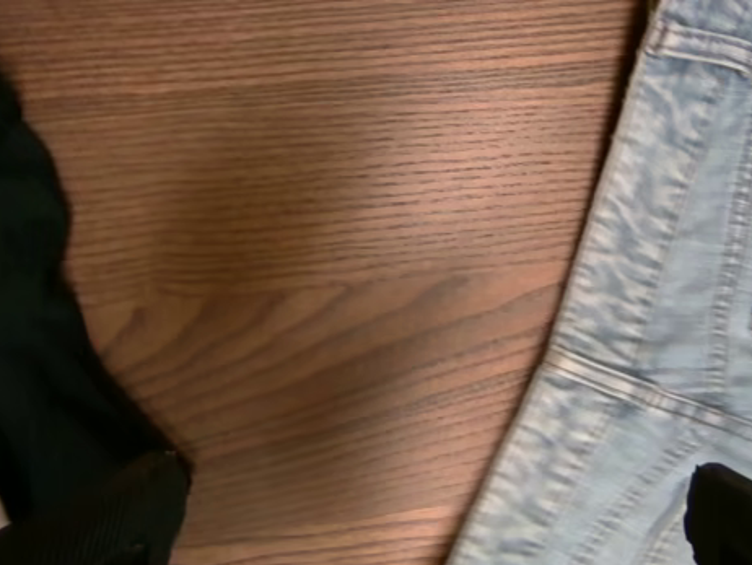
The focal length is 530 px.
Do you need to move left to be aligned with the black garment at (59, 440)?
Yes
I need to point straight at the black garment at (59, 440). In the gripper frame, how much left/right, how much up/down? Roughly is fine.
16 cm left, 8 cm down
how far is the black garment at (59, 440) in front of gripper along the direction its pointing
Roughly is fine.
About 10 cm
